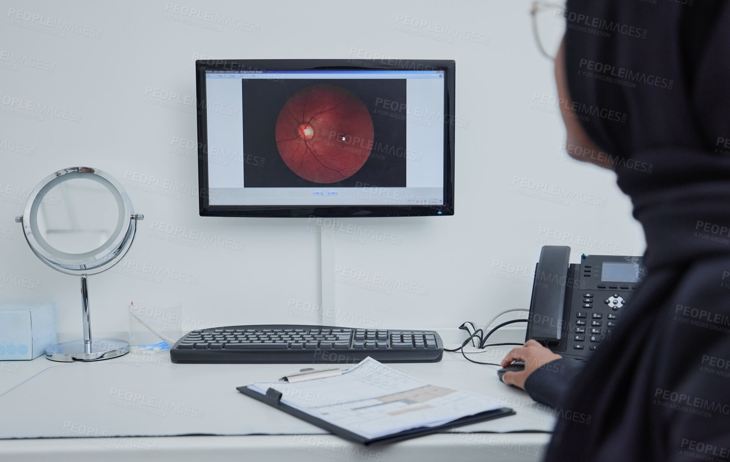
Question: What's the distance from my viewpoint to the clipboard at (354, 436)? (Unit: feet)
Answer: 2.8 feet.

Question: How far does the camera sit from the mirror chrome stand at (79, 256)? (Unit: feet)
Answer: 4.3 feet.

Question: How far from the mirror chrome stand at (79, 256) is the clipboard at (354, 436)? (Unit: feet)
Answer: 2.3 feet.

